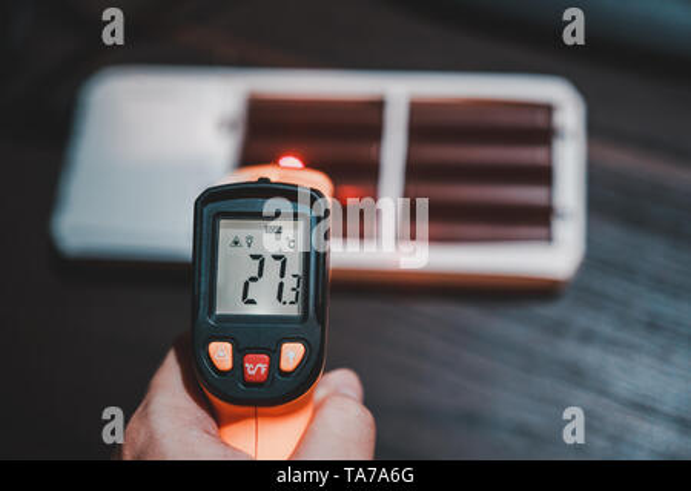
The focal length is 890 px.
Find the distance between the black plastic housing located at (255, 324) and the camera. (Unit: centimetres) 27.8 cm
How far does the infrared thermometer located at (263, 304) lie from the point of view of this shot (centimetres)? 27.9 cm
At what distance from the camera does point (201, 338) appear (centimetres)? 27.6 cm
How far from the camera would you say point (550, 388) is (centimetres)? 36.6 cm
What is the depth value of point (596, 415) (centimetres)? 36.1 cm
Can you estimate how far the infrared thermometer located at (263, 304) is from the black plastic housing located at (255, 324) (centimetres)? 0.7 cm
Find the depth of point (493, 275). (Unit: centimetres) 36.8 cm
